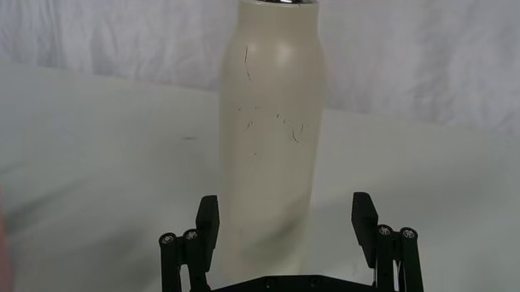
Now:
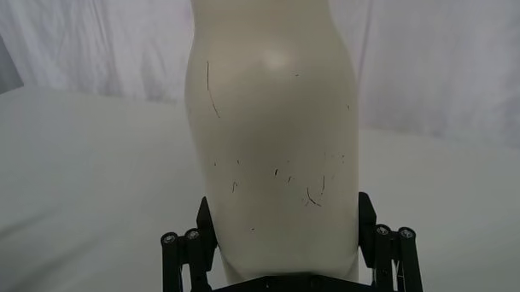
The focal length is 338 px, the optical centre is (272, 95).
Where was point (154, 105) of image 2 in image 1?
[105, 79]
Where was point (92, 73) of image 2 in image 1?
[33, 45]
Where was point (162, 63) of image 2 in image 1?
[115, 39]
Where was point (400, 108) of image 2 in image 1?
[335, 89]
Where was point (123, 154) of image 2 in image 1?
[81, 118]
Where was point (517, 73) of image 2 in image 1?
[424, 63]
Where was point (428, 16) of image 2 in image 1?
[361, 12]
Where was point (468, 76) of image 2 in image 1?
[389, 63]
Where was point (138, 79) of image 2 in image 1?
[87, 54]
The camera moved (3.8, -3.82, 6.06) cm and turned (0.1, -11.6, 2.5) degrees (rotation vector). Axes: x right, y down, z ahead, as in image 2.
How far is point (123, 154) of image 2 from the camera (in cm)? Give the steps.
Same point in image 1: (81, 118)
Lens distortion: small
With the camera's turn undone = (81, 118) rotated by (-0.1, 11.6, -2.5) degrees = (164, 123)
Shift in x = 164 − 123 = 41 px
Pixels from centre = 164 − 272 = -108 px
Depth = (focal length × move right − pixels from centre × move ahead) ÷ shift = (338 × 3.8 − (-108) × 6.06) ÷ 41 = (1284.4 − (-654.48)) ÷ 41 = 1938.88 ÷ 41 = 47.3 cm
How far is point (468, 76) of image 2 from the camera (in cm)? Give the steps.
Same point in image 1: (389, 63)
Lens distortion: small
With the camera's turn undone = (389, 63) rotated by (-0.1, 11.6, -2.5) degrees = (471, 53)
Shift in y = 53 − 76 = -23 px
Pixels from centre = 53 − 95 = -42 px
Depth = (focal length × move down − pixels from centre × move ahead) ÷ shift = (338 × (-3.82) − (-42) × 6.06) ÷ (-23) = (-1291.16 − (-254.52)) ÷ (-23) = -1036.64 ÷ (-23) = 45.1 cm
